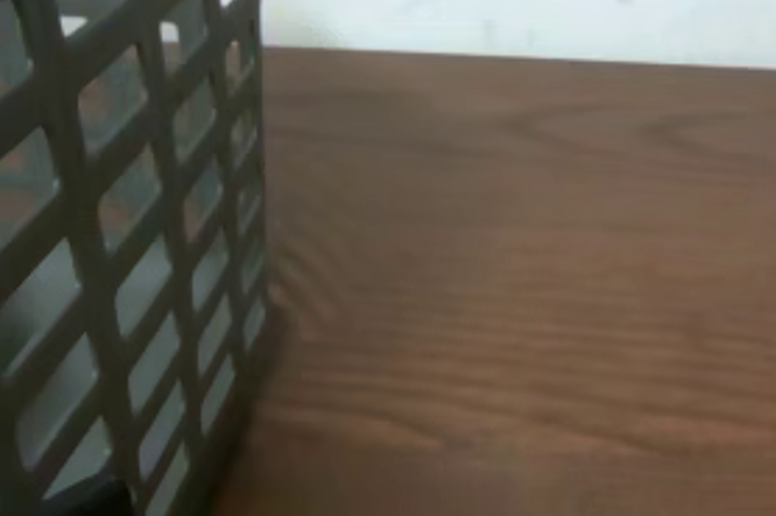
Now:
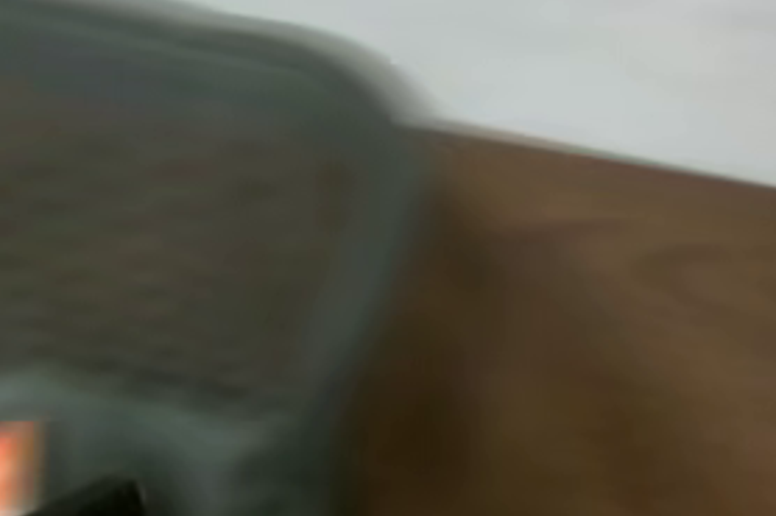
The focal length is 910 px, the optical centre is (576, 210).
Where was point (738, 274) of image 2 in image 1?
[764, 132]
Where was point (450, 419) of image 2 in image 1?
[429, 270]
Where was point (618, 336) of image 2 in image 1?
[632, 186]
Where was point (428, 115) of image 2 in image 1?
[380, 26]
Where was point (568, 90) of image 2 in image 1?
out of view
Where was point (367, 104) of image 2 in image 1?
out of view
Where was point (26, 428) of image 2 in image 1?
out of view
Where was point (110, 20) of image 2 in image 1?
out of view
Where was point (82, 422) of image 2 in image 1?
out of view
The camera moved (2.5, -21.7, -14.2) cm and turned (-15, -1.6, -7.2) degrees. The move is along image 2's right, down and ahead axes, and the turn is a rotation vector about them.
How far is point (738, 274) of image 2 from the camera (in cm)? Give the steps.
In image 1: (764, 132)
Lens distortion: small
With the camera's turn undone = (764, 132) rotated by (15, 1.6, 7.2) degrees = (827, -92)
Disparity in y = -92 - 274 = -366 px
Pixels from centre = -92 - 210 = -302 px
Depth = (focal length * move down - pixels from centre * move ahead) / disparity = (910 * (-21.7) - (-302) * (-14.2)) / (-366) = (-19747 - 4288.4) / (-366) = -24035.4 / (-366) = 65.7 cm
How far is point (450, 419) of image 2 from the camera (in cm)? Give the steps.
In image 1: (429, 270)
Lens distortion: small
With the camera's turn undone = (429, 270) rotated by (15, 1.6, 7.2) degrees = (461, 12)
Disparity in y = 12 - 419 = -407 px
Pixels from centre = 12 - 210 = -198 px
Depth = (focal length * move down - pixels from centre * move ahead) / disparity = (910 * (-21.7) - (-198) * (-14.2)) / (-407) = (-19747 - 2811.6) / (-407) = -22558.6 / (-407) = 55.4 cm
